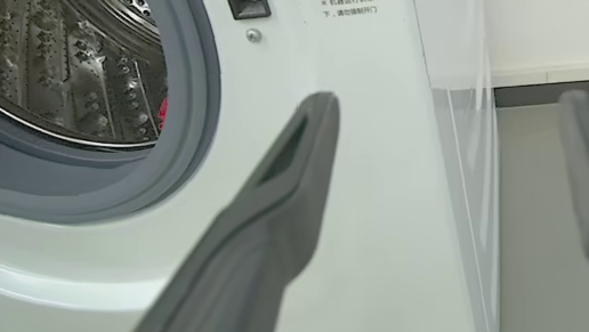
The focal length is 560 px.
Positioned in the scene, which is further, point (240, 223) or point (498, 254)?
point (498, 254)

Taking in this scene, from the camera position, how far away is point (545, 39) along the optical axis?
867mm

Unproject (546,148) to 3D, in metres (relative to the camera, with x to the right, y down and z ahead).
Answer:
(0.399, -0.022, 0.854)

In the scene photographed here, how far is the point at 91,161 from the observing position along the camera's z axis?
0.556 meters

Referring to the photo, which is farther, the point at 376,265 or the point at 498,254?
the point at 498,254

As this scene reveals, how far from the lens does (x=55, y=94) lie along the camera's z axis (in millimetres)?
771

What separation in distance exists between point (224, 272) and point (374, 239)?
328 millimetres

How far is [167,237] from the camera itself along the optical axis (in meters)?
0.496

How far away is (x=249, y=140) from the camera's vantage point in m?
0.403

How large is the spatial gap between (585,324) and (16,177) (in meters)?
0.580

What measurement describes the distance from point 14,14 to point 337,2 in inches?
23.96

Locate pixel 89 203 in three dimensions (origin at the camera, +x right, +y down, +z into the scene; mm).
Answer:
(-152, 26, 489)

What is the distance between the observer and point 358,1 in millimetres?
288

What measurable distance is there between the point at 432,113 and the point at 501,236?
490mm

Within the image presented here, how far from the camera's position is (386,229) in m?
0.391

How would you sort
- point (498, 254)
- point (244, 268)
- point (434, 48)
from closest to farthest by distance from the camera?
point (244, 268) → point (434, 48) → point (498, 254)

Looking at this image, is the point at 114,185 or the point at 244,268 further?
the point at 114,185

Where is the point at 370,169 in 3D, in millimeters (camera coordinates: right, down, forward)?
(47, 2, 360)

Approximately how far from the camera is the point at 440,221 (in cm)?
37.4

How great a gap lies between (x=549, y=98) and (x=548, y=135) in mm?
87

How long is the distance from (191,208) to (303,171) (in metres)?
0.380

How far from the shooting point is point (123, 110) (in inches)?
30.16

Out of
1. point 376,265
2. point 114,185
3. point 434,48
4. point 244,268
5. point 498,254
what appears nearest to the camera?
point 244,268
